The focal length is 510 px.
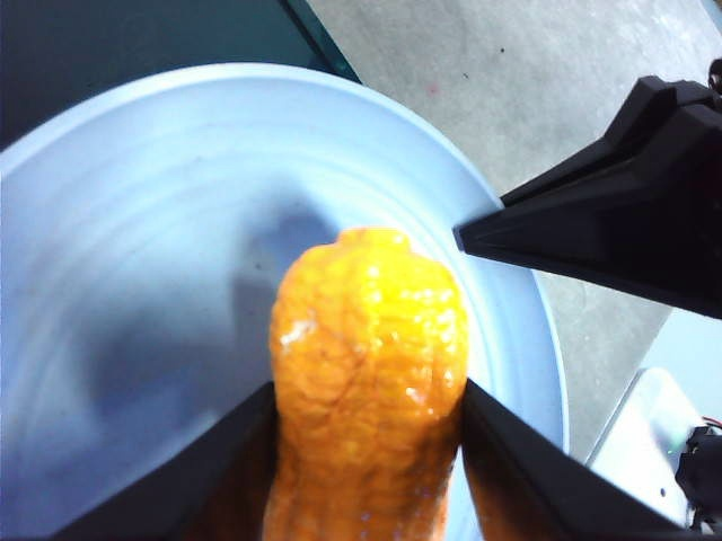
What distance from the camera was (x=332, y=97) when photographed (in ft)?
0.51

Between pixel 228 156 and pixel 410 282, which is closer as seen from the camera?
pixel 410 282

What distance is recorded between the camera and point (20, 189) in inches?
4.51

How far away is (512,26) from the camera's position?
1.372 ft

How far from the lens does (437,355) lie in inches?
3.92

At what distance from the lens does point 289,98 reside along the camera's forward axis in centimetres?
15.0

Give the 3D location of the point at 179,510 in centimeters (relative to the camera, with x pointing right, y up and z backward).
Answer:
(-2.7, -3.4, -7.2)

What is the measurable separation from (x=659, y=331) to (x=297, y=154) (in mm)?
362

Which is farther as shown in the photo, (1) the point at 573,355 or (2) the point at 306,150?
(1) the point at 573,355

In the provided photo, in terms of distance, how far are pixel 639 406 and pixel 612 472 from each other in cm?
5.8

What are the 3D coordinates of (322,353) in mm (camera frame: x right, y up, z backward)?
(-9, -16, -96)

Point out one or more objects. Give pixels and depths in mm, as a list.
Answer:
- corn (367, 373): 95 mm

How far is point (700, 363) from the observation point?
1.393 ft

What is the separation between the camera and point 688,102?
15.6 centimetres

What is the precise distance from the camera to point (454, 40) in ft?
1.24

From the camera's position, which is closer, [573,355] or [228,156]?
[228,156]

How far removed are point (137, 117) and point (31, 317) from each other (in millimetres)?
55

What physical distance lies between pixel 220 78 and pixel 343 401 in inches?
3.63
